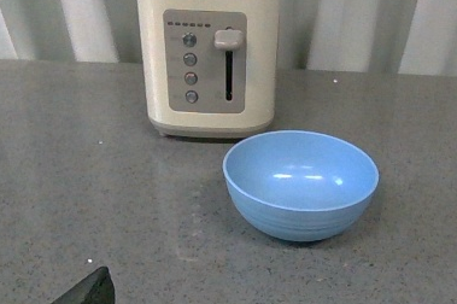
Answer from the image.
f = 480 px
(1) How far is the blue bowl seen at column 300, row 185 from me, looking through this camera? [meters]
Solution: 0.474 m
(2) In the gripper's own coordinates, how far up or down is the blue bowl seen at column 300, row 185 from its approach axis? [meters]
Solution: down 0.168 m
